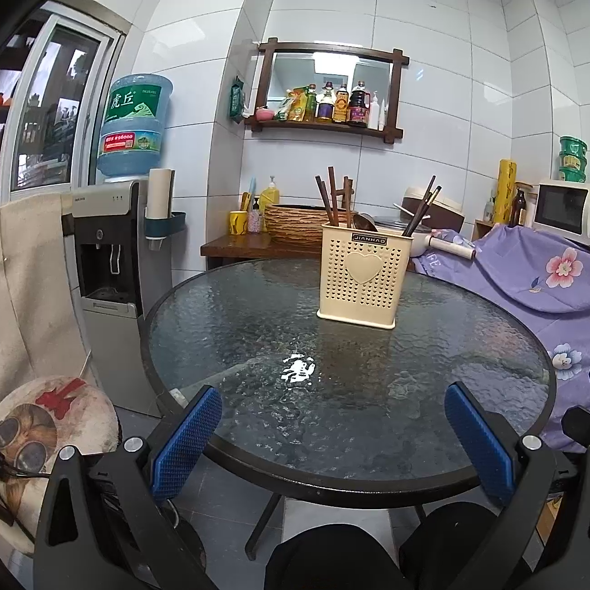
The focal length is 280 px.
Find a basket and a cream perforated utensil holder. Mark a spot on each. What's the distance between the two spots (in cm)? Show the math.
Basket: pixel (289, 223), depth ~ 96.4 cm
Cream perforated utensil holder: pixel (363, 282), depth ~ 43.8 cm
Offset in the image plane ~ 33.2 cm
Depth offset = 96.4 - 43.8 = 52.6 cm
Distance = sqrt(offset in the image plane**2 + depth offset**2) = sqrt(33.2**2 + 52.6**2) = 62.2 cm
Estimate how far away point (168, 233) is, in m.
0.79
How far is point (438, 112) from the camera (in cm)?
114.8
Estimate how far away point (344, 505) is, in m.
0.18
